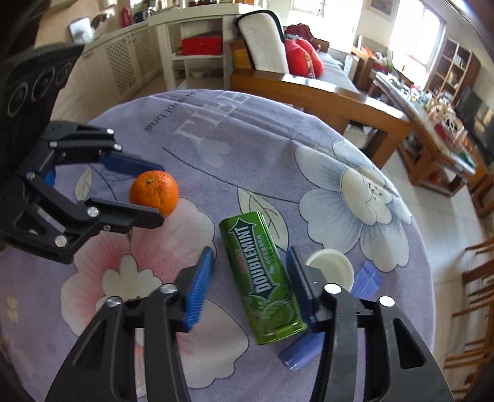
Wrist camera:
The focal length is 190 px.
**Question:** The blue wrapper is where the green Doublemint gum tin at (262, 278) has to end up. Which way does it move, left or right?
**Answer:** right

**Question:** Work out the camera-relative left/right, up/down and forward/back move that takes the white plastic cap at (330, 267) to the spot where the blue wrapper at (367, 278) is. Give it in metres.
**Answer:** 0.032 meters right, 0.010 meters down and 0.008 meters back

**Question:** Is the green Doublemint gum tin at (262, 278) thinner than 0.02 meters across? True or false?
**Answer:** false

